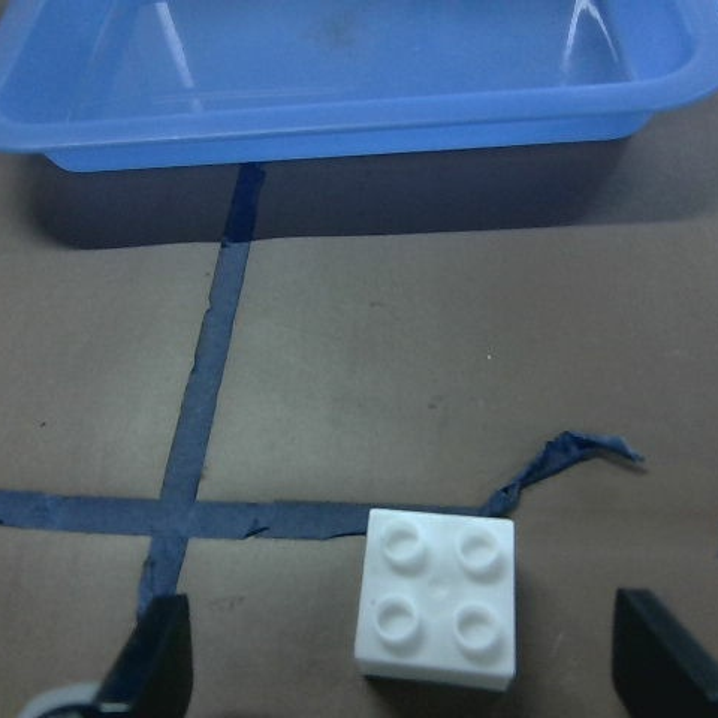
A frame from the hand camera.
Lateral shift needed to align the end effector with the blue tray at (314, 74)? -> 2.5 cm left
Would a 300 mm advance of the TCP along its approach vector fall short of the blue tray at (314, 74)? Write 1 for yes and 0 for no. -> 0
